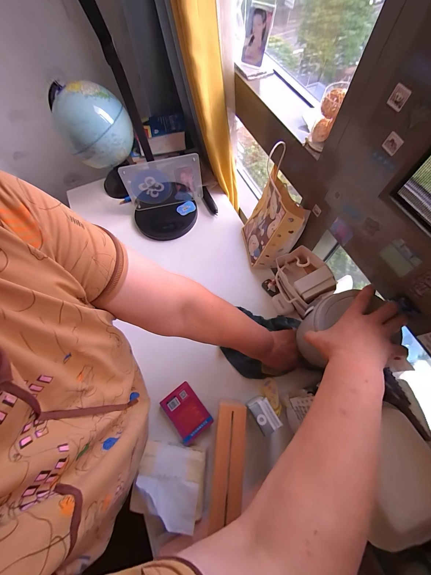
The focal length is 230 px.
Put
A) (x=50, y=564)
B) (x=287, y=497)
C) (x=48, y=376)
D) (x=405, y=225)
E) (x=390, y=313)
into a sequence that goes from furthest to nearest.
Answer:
(x=390, y=313) > (x=405, y=225) > (x=48, y=376) > (x=287, y=497) > (x=50, y=564)

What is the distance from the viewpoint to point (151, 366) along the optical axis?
622 mm

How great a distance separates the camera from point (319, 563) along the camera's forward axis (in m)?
0.16

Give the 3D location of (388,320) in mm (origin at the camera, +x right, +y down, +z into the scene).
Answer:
(263, 50, 351)

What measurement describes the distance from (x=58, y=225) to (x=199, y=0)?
0.59m

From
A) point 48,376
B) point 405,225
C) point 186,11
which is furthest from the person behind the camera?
point 186,11

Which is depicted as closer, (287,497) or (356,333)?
(287,497)

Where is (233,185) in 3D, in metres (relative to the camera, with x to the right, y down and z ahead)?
(0.064, -0.370, 0.835)

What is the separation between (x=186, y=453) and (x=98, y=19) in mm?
744

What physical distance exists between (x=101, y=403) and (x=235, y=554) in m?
0.19

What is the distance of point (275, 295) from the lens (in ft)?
2.06

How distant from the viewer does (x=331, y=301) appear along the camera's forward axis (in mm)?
415

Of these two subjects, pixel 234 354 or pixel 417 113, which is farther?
pixel 234 354

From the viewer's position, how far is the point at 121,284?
0.920 ft

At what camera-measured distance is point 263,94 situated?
0.54 m

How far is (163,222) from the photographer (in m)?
0.73

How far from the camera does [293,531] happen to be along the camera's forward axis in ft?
0.56

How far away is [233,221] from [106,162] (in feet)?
1.33

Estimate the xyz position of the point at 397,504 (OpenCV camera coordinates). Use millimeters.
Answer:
(223, 266, 283)

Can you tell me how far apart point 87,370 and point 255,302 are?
468mm

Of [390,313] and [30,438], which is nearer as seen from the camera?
[30,438]

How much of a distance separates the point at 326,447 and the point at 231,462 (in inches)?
6.32

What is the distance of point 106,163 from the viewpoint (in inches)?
26.08
